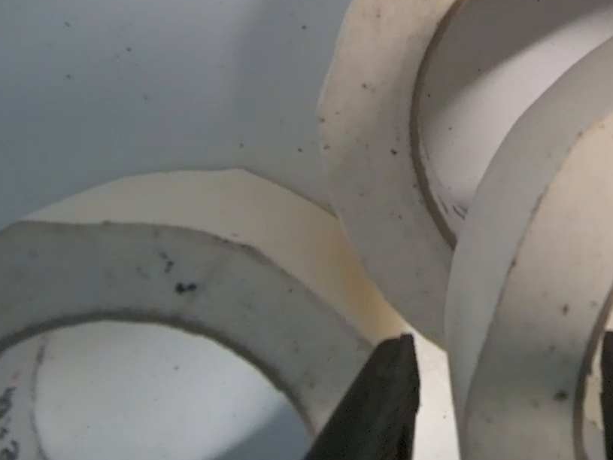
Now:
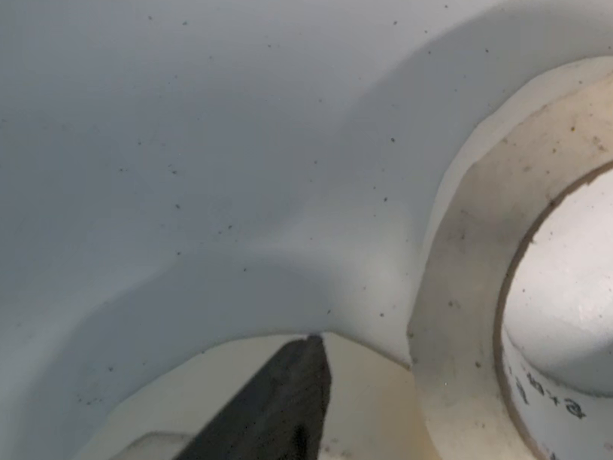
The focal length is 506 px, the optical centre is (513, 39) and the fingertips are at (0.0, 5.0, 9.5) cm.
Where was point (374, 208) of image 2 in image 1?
[291, 36]
